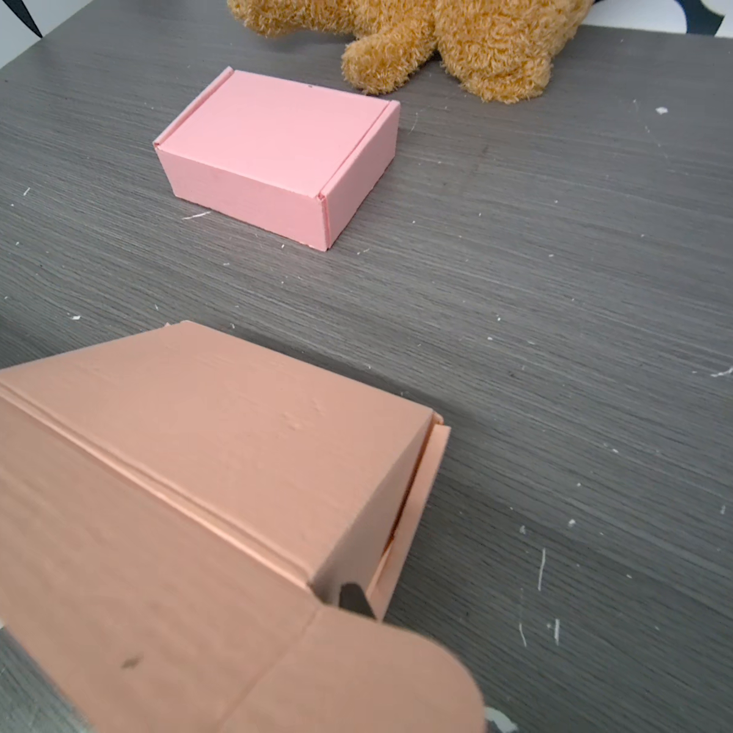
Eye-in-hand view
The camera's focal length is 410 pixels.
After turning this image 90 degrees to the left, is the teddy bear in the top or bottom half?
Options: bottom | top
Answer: top
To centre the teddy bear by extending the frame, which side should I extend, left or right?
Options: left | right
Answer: right
